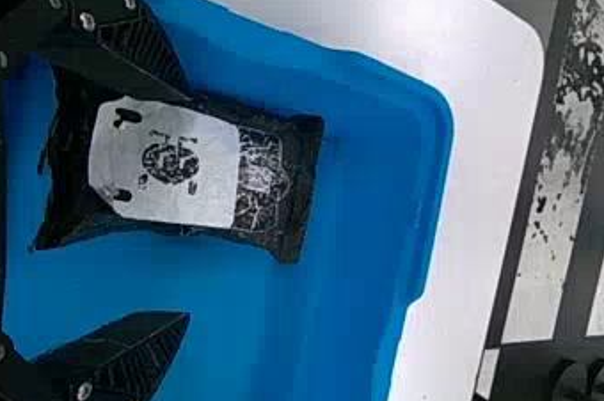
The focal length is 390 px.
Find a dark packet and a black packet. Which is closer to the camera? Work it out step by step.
Dark packet: at (196, 178), depth ≈ 18.0 cm
Black packet: at (272, 212), depth ≈ 20.7 cm
Compare the depths: 18.0 < 20.7
Answer: dark packet
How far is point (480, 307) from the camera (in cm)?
36.8
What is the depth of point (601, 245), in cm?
198.2
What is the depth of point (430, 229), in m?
0.218
